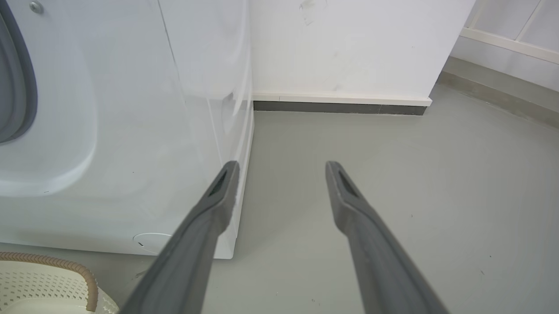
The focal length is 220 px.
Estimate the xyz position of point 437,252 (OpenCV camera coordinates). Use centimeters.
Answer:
(35.6, 21.5, 48.4)

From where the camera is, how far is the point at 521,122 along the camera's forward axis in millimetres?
868

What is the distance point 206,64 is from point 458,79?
1.274 meters

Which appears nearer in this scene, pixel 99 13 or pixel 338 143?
pixel 99 13

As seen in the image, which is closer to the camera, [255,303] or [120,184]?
[120,184]

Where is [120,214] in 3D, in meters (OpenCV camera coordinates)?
(-0.233, 0.085, 0.315)

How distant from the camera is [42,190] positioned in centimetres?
28.3

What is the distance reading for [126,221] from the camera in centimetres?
32.9

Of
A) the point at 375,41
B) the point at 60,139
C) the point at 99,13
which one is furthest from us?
the point at 375,41

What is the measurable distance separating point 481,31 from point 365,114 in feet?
2.633

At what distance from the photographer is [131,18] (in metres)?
0.139

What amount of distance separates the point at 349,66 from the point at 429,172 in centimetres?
42.5

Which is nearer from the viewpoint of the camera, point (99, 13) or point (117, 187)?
point (99, 13)

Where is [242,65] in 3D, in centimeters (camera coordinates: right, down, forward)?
(-8.5, -20.9, 49.5)

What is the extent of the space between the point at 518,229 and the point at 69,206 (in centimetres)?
94.6

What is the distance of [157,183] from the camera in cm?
26.2

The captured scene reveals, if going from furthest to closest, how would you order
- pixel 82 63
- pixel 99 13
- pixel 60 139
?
pixel 60 139 → pixel 82 63 → pixel 99 13

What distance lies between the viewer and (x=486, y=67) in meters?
1.104

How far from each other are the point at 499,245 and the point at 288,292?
20.17 inches

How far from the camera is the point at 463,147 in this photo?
2.447 ft

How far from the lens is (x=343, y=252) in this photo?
1.577ft

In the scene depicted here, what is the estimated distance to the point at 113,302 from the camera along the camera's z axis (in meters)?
0.316

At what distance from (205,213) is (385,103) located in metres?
0.883
